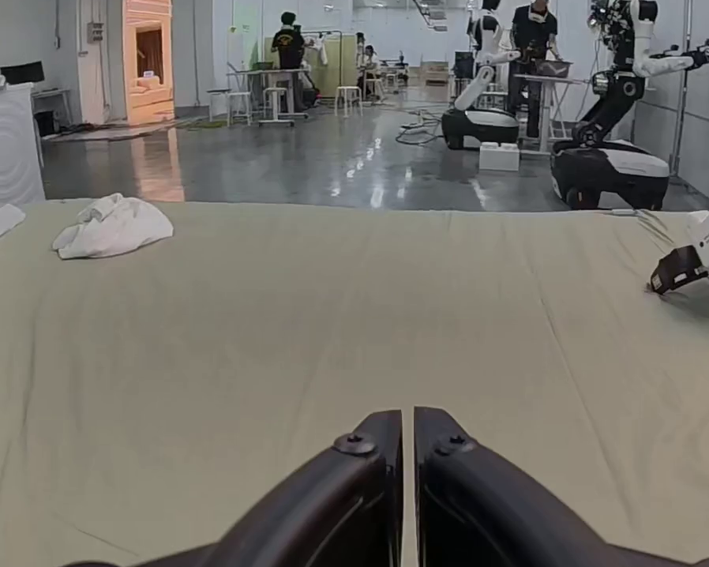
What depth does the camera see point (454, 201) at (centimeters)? 261.0
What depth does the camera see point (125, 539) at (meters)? 0.282
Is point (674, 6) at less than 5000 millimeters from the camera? Yes.
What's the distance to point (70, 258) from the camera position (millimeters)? 741
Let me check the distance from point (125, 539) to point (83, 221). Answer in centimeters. 70.1
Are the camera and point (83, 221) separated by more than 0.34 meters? Yes.
